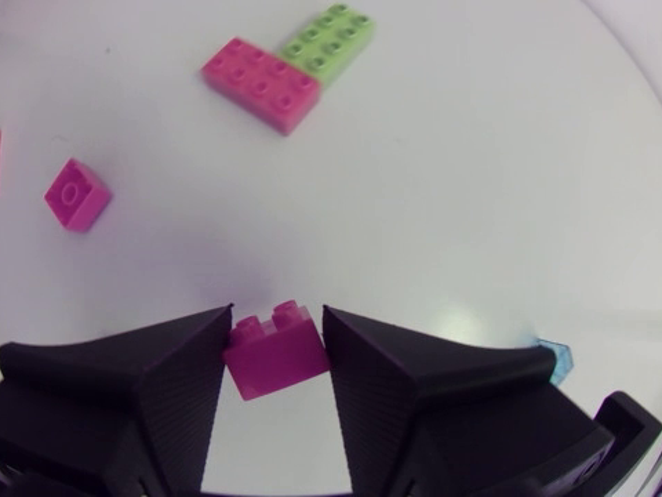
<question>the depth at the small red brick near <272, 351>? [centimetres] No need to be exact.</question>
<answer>10 centimetres</answer>
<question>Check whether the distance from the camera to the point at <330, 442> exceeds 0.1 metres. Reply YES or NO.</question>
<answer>YES</answer>
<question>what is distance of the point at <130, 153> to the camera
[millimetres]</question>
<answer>156 millimetres</answer>
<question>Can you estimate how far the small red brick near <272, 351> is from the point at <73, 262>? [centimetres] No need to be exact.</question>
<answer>15 centimetres</answer>
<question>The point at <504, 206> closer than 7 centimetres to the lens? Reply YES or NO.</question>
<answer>NO</answer>
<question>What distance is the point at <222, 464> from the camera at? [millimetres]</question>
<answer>151 millimetres</answer>
